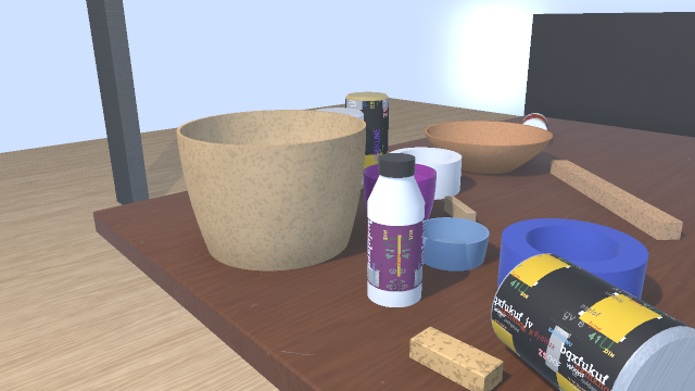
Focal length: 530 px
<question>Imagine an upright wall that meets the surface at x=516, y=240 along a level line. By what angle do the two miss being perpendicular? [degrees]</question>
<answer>0°</answer>
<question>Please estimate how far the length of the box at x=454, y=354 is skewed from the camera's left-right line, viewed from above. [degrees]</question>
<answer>46°</answer>
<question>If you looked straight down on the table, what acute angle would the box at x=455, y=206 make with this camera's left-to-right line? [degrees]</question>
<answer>76°</answer>
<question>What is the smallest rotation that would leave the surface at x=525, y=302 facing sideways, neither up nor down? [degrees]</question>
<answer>32°</answer>
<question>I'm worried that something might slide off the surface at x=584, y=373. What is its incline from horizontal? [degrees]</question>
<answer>80°</answer>
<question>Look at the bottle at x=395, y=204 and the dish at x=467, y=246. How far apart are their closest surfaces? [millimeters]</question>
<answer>39 mm</answer>
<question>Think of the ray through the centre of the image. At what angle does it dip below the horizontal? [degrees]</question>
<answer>18°</answer>
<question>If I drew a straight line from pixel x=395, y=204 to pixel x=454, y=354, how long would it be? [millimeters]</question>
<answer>123 mm</answer>
